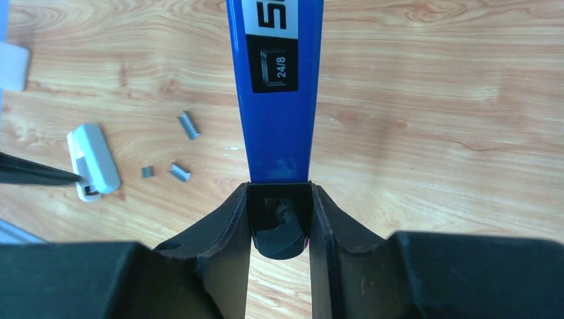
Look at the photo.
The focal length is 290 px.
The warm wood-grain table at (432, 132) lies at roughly 24.5 cm from the camera.
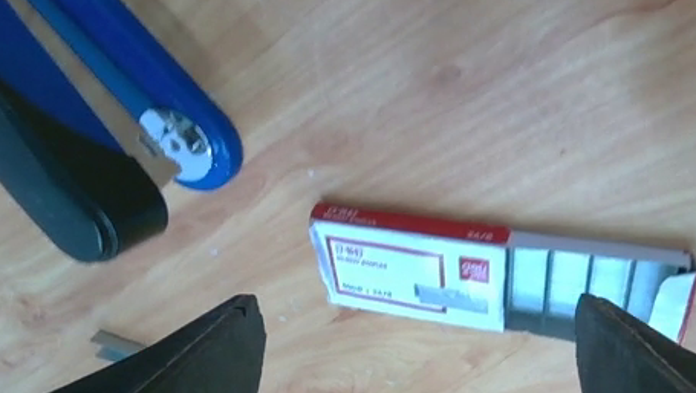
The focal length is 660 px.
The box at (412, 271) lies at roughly 22.2 cm from the camera.
